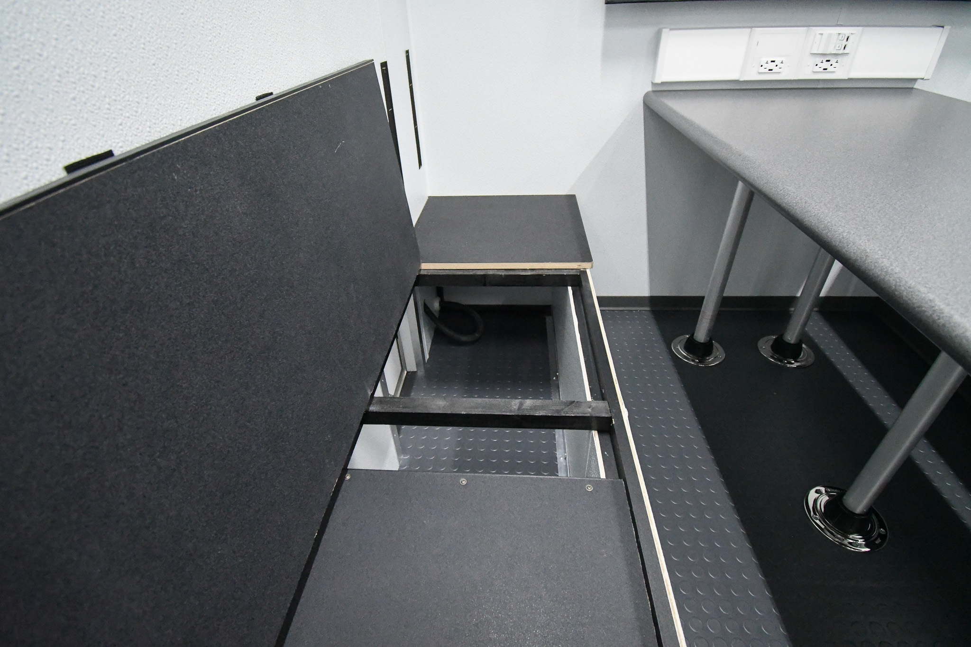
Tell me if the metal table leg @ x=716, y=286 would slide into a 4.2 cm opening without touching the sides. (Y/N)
N.
